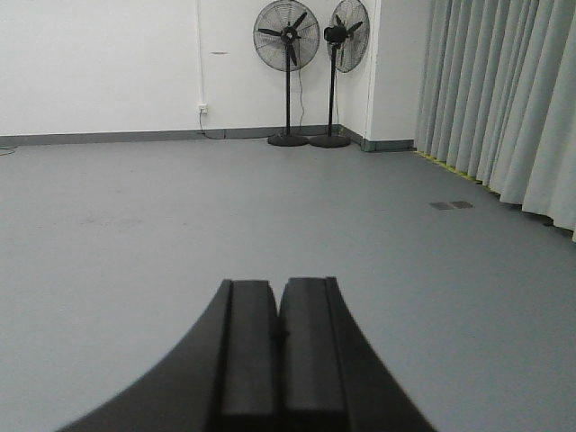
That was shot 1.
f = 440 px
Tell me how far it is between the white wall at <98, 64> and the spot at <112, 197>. roughly 1.74 m
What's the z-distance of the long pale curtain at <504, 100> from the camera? roughly 2.70 m
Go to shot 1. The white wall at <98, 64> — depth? roughly 3.97 m
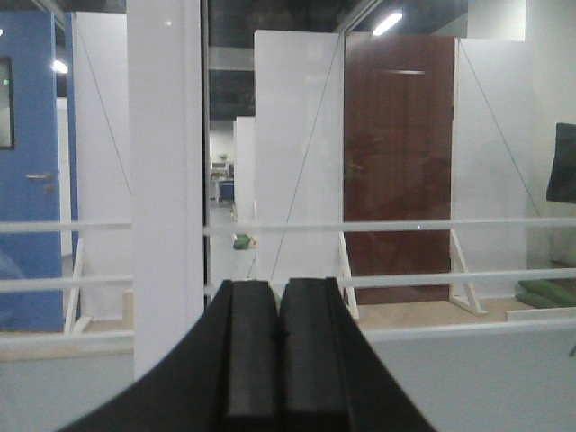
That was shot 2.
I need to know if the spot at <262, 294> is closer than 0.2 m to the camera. yes
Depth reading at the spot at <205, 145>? roughly 0.54 m
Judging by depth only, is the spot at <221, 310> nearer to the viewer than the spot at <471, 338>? yes
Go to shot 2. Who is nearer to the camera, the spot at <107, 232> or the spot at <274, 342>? the spot at <274, 342>
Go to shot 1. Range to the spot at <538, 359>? roughly 1.42 m
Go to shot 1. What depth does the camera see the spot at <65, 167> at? roughly 3.41 m
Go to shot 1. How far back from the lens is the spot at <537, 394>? roughly 1.29 m
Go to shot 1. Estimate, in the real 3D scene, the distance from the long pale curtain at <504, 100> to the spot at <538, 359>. roughly 1.76 m
